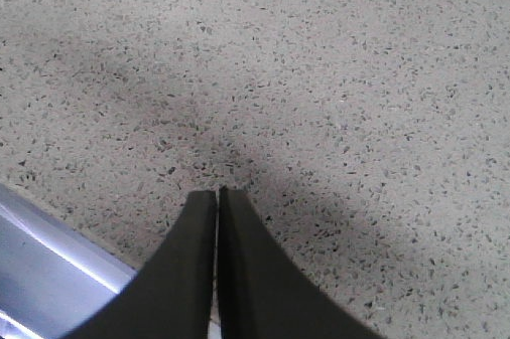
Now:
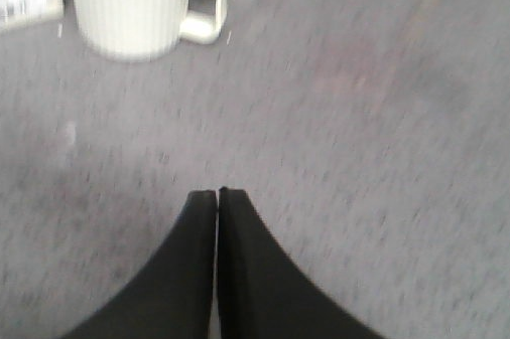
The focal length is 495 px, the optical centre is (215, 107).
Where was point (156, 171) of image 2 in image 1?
[199, 42]
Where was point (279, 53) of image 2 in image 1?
out of view
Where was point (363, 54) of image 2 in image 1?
out of view
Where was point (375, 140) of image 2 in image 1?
[446, 8]
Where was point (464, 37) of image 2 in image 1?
out of view
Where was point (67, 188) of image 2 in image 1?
[104, 59]
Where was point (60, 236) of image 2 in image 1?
[101, 108]
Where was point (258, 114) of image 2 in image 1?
out of view
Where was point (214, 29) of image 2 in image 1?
out of view
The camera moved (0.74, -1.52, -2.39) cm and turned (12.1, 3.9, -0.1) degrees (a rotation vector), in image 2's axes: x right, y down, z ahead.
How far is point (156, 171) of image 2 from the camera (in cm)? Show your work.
Match in image 1: (199, 42)
Lens distortion: small
Corrected for the turn = (199, 42) rotated by (-12.1, -3.9, 0.1) degrees = (165, 147)
Shift in y = 147 − 171 = -24 px
Pixels from centre = 147 − 107 = 40 px
Depth = (focal length × move down − pixels from centre × move ahead) ÷ shift = (495 × (-1.52) − 40 × (-2.39)) ÷ (-24) = (-752.4 − (-95.6)) ÷ (-24) = -656.8 ÷ (-24) = 27.4 cm
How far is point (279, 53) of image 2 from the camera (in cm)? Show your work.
Match in image 1: out of view, so can't triangulate
Estimated depth ≈ 35.8 cm
